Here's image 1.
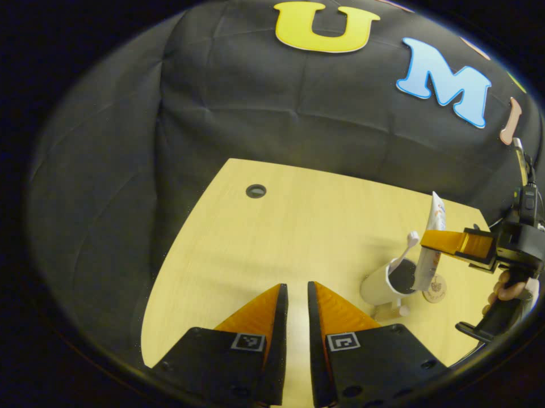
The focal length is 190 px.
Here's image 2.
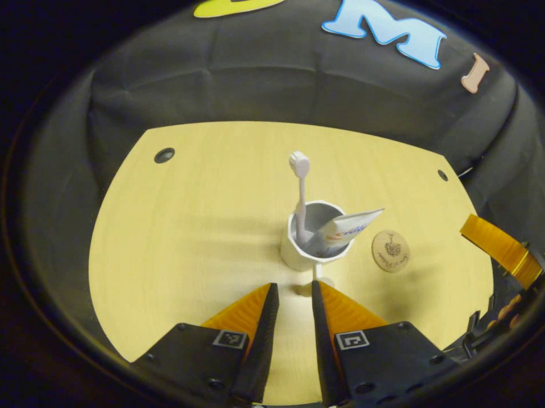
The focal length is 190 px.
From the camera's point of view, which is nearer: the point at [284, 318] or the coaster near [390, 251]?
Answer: The point at [284, 318]
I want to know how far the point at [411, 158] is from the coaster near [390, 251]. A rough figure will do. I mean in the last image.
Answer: 423 millimetres
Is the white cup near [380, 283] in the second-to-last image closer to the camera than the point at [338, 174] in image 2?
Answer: Yes
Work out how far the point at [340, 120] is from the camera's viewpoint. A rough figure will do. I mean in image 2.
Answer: 522 millimetres
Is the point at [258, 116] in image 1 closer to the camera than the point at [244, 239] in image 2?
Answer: No
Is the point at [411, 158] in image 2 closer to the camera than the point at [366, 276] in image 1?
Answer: No
